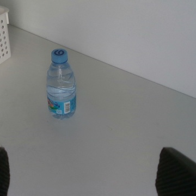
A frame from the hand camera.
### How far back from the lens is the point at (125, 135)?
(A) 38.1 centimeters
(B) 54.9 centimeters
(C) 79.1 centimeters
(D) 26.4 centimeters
(B)

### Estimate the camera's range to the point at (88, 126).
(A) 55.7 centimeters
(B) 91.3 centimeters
(A)

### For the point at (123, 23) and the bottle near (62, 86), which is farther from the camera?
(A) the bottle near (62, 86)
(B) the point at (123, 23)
(B)

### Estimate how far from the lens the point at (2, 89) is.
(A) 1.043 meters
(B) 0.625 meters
(B)

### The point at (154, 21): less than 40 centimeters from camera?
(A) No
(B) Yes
(A)

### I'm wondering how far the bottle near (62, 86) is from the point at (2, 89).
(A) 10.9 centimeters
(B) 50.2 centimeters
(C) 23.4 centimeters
(C)

